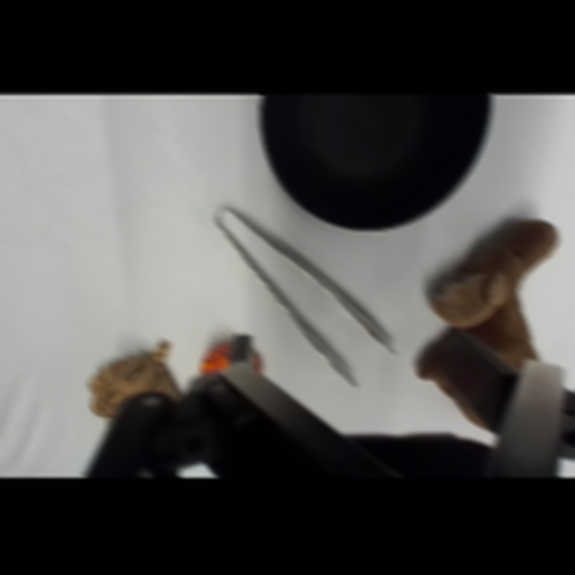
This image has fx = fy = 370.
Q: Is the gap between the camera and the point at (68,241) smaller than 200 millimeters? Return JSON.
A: {"estimate": false}
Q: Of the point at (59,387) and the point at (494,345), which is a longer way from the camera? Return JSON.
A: {"estimate": "point at (59,387)"}
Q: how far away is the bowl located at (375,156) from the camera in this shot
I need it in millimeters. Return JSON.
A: {"estimate_mm": 351}
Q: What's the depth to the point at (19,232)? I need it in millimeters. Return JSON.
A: {"estimate_mm": 388}
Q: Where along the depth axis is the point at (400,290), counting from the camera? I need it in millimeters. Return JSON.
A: {"estimate_mm": 392}
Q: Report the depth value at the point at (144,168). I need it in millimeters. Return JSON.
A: {"estimate_mm": 364}
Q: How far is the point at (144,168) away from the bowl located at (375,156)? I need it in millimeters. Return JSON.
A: {"estimate_mm": 226}
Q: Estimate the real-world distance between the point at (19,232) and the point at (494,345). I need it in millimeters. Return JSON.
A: {"estimate_mm": 502}
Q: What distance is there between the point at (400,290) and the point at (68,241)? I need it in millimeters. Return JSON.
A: {"estimate_mm": 358}
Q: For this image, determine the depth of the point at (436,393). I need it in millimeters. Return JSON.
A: {"estimate_mm": 428}
